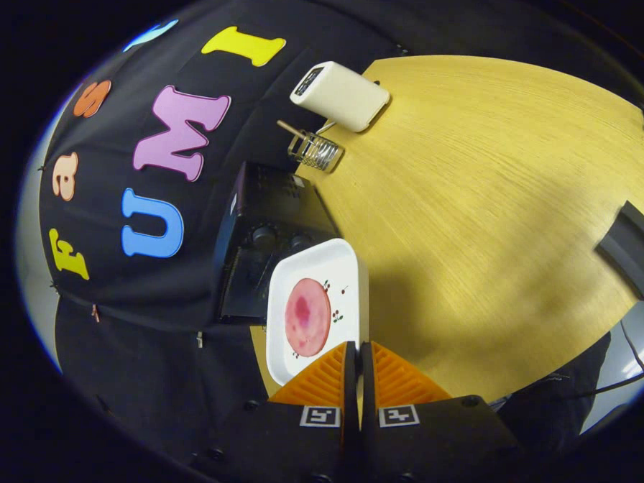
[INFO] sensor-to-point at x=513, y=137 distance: 19.2 cm.
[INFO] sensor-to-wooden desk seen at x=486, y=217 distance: 22.2 cm.
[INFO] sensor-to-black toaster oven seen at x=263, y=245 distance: 36.5 cm.
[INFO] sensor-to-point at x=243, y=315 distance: 49.5 cm.
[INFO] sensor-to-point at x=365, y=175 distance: 43.2 cm.
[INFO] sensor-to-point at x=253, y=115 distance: 69.9 cm.
